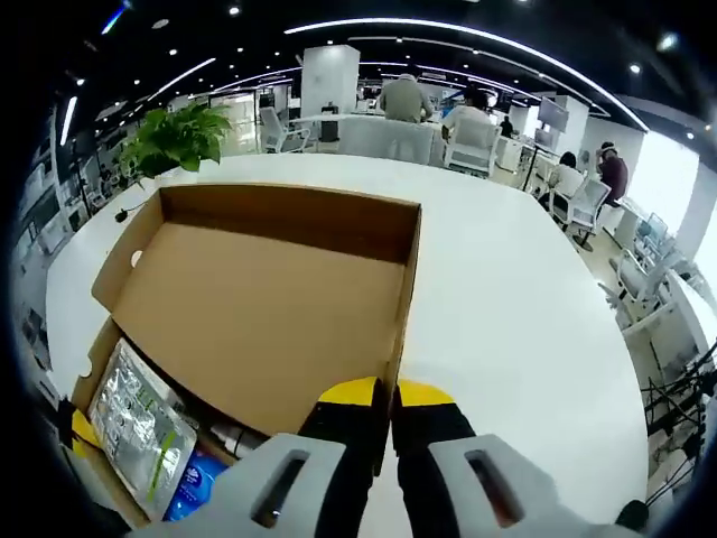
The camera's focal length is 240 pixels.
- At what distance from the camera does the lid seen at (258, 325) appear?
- Looks like 141 mm.
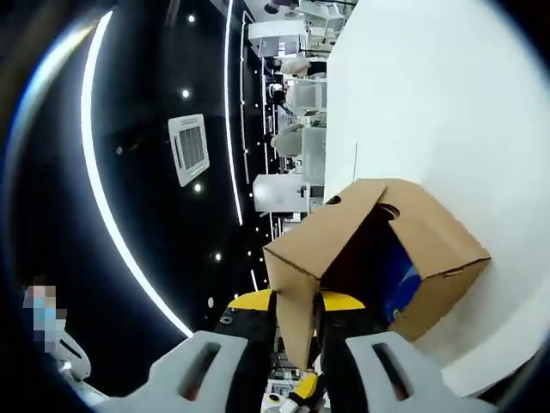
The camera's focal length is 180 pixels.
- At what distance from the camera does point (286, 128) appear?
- Looks like 2734 mm.
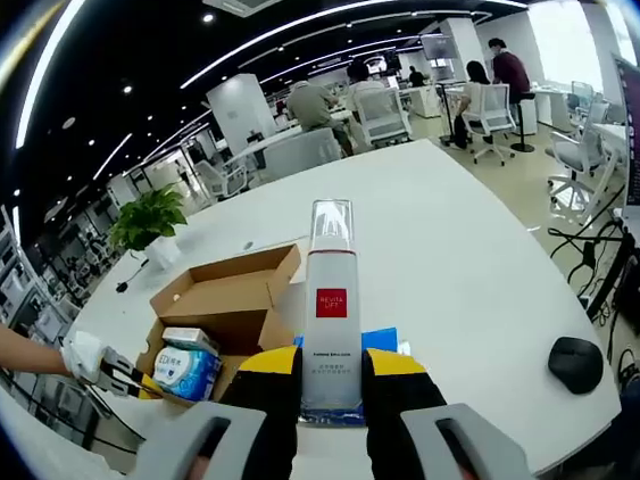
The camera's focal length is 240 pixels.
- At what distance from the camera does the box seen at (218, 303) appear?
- Looks like 386 mm.
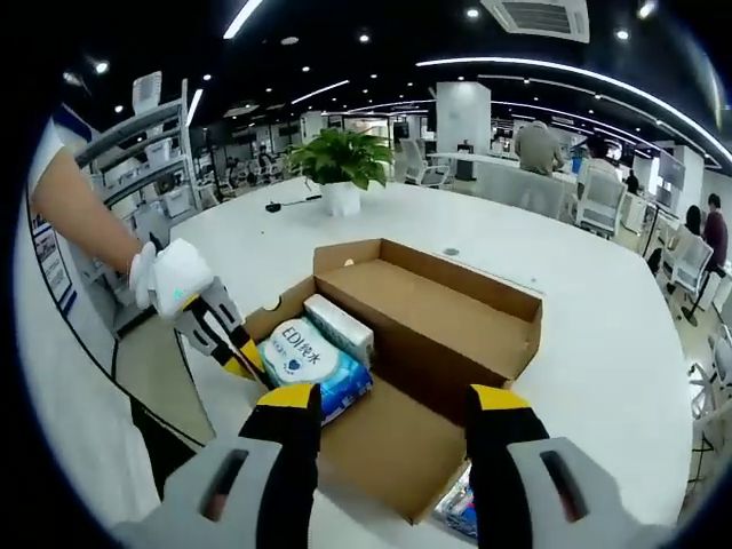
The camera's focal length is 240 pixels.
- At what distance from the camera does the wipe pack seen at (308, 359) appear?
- Looks like 257 mm.
